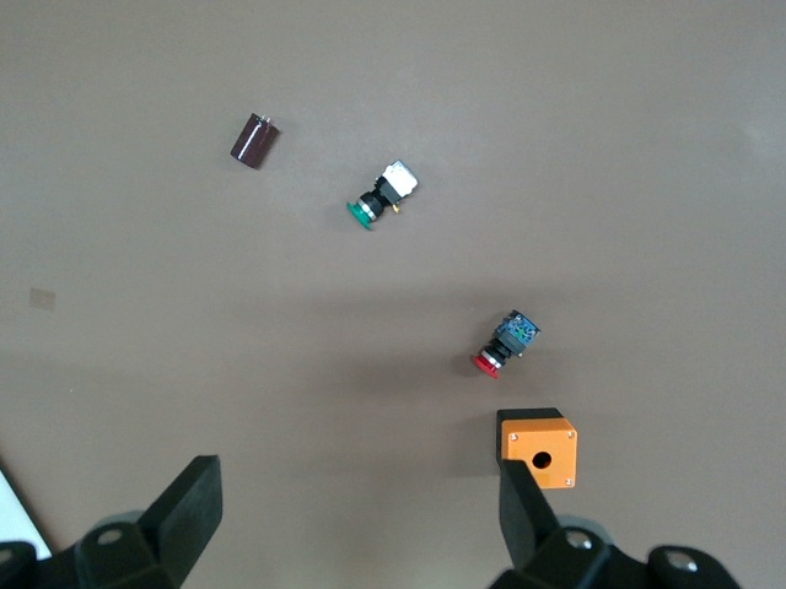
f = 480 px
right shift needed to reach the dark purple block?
no

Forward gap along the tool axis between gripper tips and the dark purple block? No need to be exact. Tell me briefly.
Approximately 0.37 m.

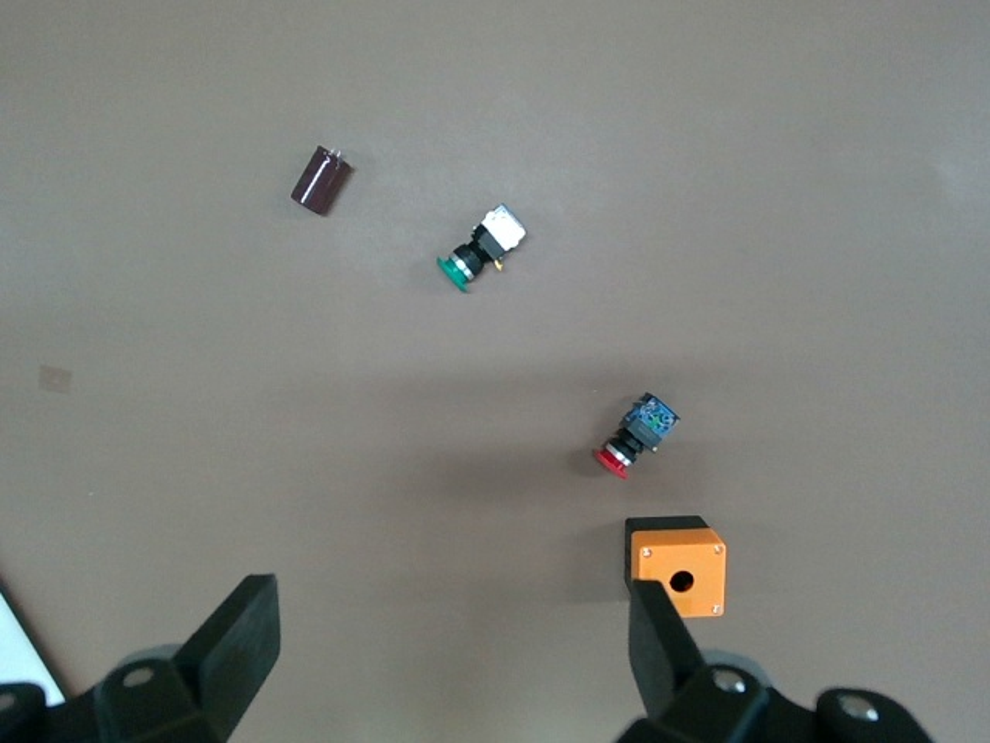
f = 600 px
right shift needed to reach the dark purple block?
no

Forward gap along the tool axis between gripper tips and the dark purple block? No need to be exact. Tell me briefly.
Approximately 0.37 m.

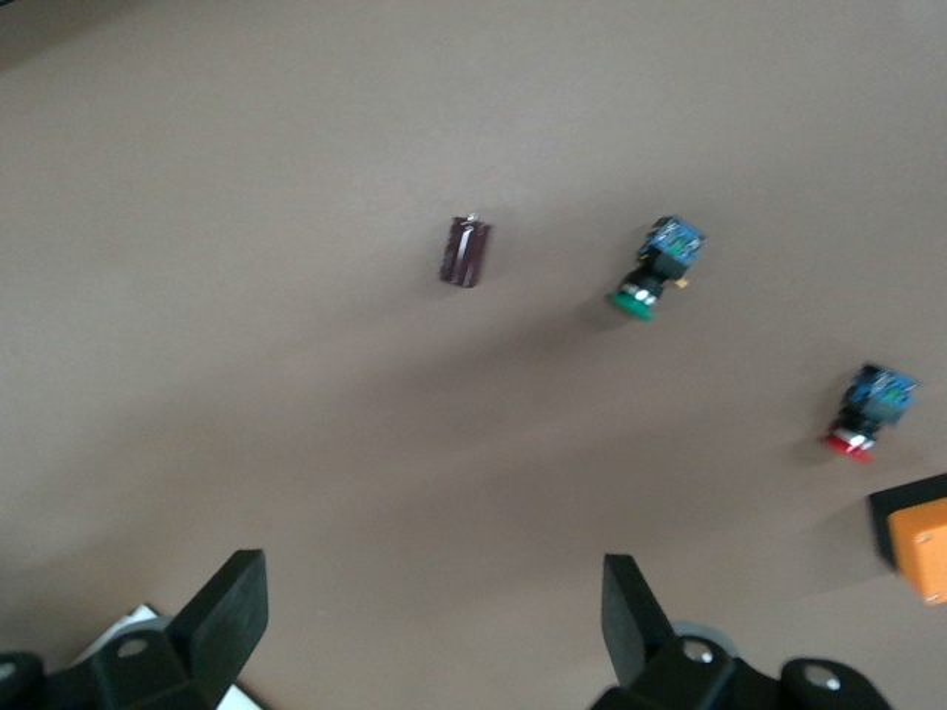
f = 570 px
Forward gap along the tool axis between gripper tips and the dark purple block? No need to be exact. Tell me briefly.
Approximately 0.29 m.

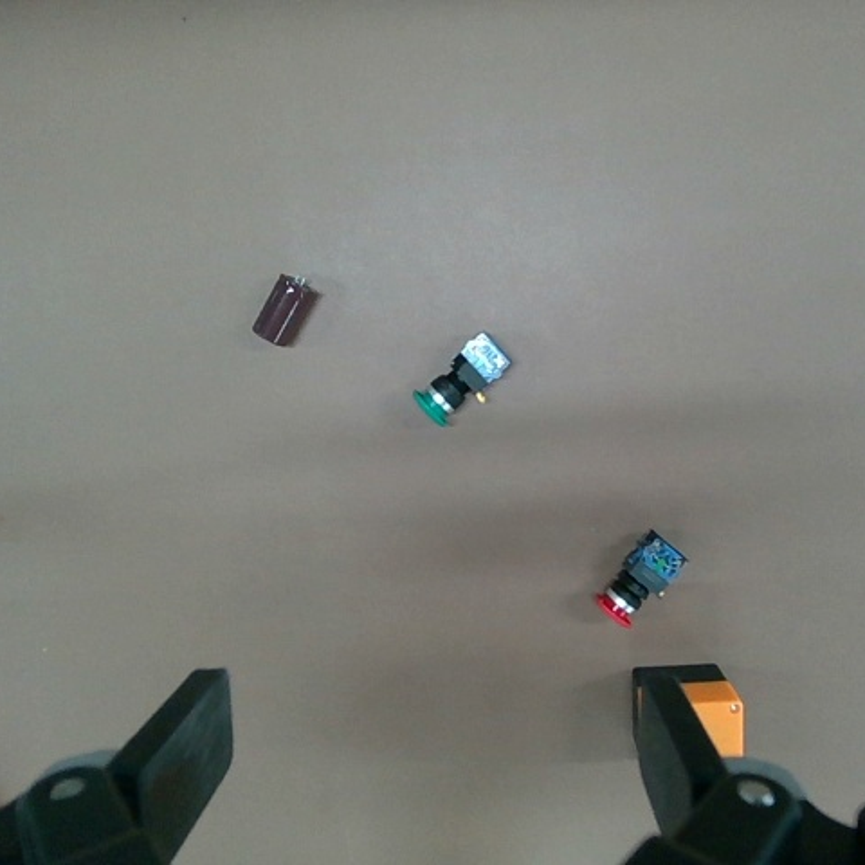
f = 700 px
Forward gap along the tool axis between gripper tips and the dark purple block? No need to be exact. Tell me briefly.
Approximately 0.40 m.

